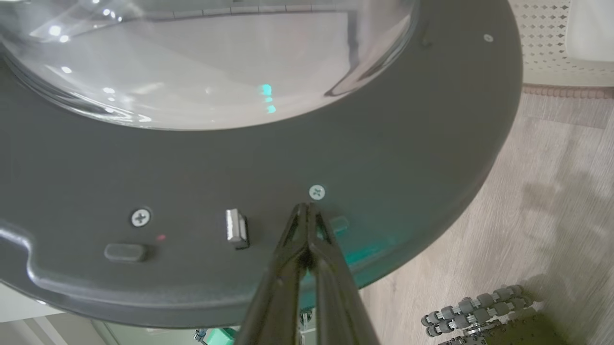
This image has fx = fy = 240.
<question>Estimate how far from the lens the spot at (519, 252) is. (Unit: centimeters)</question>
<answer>Approximately 48.9 centimeters.</answer>
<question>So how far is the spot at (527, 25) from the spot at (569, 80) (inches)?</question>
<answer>Approximately 3.9 inches.</answer>
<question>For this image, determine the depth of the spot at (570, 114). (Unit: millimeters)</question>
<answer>Approximately 364 millimeters.</answer>
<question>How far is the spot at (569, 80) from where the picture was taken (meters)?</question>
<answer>Approximately 0.306 meters.</answer>
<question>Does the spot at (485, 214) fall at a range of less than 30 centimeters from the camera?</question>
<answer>No.</answer>
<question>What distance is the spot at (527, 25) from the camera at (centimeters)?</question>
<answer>Approximately 32.1 centimeters.</answer>
